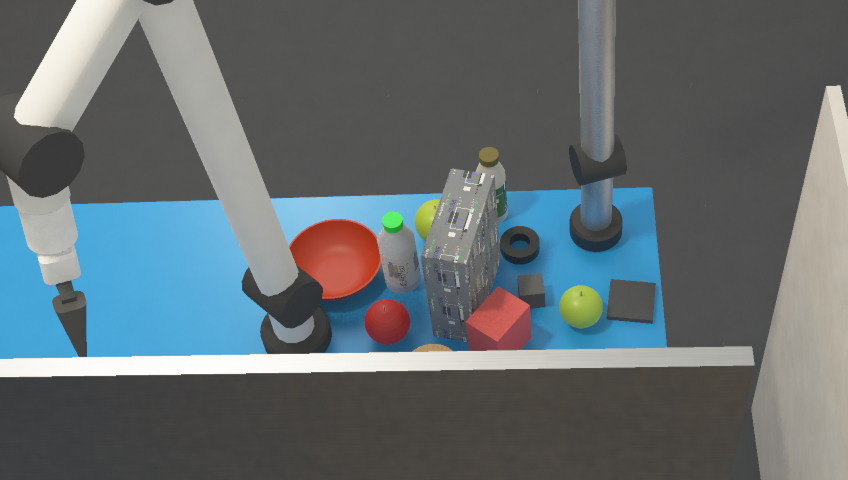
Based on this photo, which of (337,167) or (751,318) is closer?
(751,318)

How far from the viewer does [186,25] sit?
1.324 meters

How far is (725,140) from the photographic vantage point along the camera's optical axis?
118.68 inches

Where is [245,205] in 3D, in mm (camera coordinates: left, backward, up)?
(225, -1573, 43)

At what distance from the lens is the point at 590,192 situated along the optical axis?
6.058 feet

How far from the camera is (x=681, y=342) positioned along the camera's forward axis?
2.686 meters

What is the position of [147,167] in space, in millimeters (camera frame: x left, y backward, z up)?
(694, -3137, 182)

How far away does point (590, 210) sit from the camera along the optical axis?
1.880m

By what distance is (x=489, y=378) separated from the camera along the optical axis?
3.758ft

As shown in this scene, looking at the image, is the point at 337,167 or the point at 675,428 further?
the point at 337,167

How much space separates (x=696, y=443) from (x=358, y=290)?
758mm

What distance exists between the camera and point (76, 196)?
3.100 metres

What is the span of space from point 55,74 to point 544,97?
2009mm

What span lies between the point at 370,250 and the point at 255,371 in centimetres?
80.8

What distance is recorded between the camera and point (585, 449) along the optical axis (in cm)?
124.8

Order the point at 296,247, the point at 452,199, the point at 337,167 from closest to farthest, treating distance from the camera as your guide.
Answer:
the point at 452,199
the point at 296,247
the point at 337,167

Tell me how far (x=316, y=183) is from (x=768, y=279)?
1.088 m
